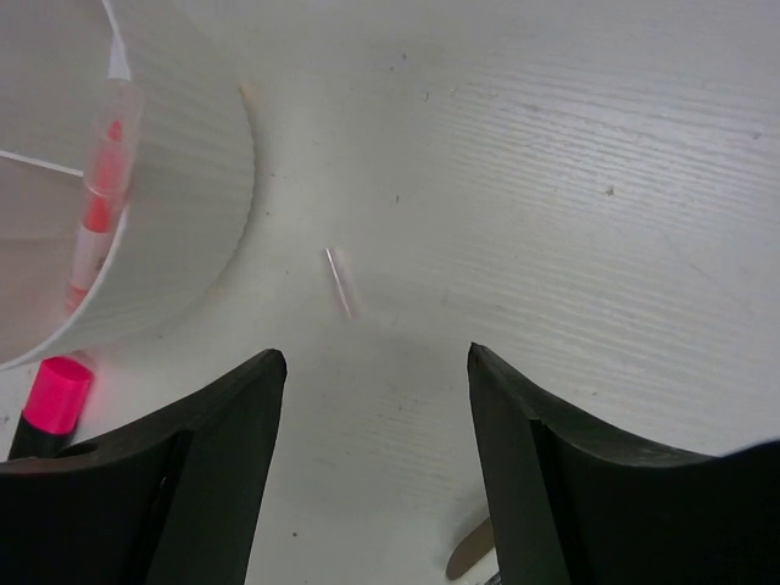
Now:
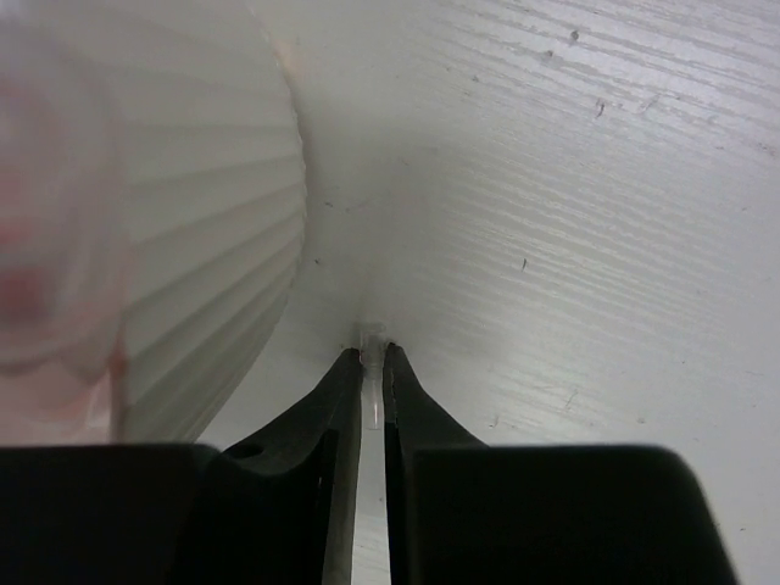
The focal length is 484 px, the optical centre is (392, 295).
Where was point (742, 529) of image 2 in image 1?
[593, 389]
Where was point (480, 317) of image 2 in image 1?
[371, 237]
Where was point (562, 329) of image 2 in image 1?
[426, 238]
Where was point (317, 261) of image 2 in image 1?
[264, 211]
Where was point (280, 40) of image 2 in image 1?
[236, 79]
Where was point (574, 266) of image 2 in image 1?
[425, 192]
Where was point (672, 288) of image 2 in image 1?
[491, 199]
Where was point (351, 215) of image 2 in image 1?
[283, 178]
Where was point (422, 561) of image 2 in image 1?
on the gripper
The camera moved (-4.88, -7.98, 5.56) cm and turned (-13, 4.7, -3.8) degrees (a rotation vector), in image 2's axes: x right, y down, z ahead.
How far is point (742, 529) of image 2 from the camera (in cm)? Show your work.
Match in image 1: (593, 389)
Lens distortion: small
Without the rotation = (593, 389) rotated by (13, -4.7, 3.8) degrees = (542, 288)
Disparity in y = 288 - 529 = -241 px
Pixels from centre = 288 - 295 = -7 px
Depth = (focal length * move down - pixels from centre * move ahead) / disparity = (484 * (-7.98) - (-7) * 5.56) / (-241) = (-3862.32 - (-38.92)) / (-241) = -3823.4 / (-241) = 15.9 cm
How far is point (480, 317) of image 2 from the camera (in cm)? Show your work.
Match in image 1: (371, 237)
Lens distortion: small
Without the rotation = (371, 237) rotated by (13, -4.7, 3.8) degrees = (336, 117)
Disparity in y = 117 - 317 = -200 px
Pixels from centre = 117 - 295 = -178 px
Depth = (focal length * move down - pixels from centre * move ahead) / disparity = (484 * (-7.98) - (-178) * 5.56) / (-200) = (-3862.32 - (-989.68)) / (-200) = -2872.64 / (-200) = 14.4 cm
